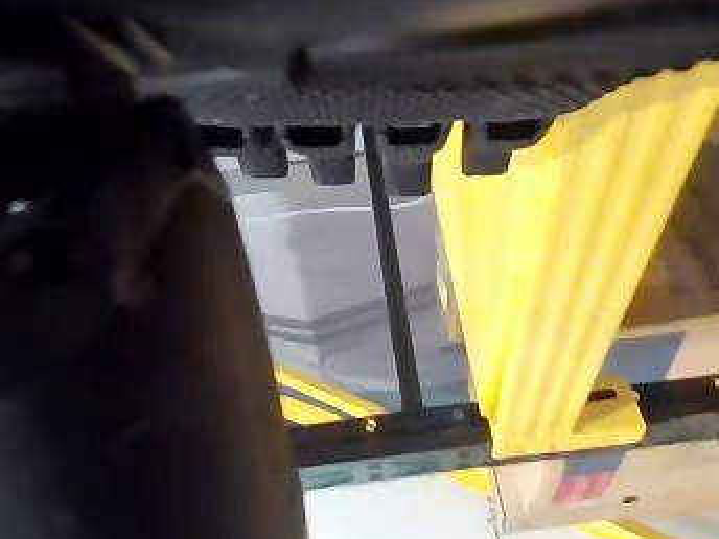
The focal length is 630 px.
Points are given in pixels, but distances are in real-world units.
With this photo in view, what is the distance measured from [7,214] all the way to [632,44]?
60mm

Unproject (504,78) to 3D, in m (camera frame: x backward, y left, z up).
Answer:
(-0.069, -0.016, 0.021)

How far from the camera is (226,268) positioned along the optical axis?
65 millimetres

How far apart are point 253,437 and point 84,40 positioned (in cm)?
4.3

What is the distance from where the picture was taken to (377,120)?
0.08m

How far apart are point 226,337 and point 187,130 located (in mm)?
21

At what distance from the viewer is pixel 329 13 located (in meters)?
0.06

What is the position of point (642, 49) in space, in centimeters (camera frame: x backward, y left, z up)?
(-6.5, -2.9, 2.2)

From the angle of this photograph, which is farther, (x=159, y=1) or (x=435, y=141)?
(x=435, y=141)

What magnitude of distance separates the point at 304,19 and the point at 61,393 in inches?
1.58

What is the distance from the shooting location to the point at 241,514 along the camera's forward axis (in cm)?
6.5

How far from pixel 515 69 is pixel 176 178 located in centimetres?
3.8

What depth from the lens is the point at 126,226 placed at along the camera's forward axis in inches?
1.99

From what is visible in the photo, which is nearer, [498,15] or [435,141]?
[498,15]

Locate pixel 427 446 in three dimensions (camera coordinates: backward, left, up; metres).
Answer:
(-0.610, -0.062, -0.165)

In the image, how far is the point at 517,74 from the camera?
0.07m

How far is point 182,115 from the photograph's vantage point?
59 millimetres

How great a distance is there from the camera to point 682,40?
0.06 m

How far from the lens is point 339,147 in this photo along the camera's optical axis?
12.5cm
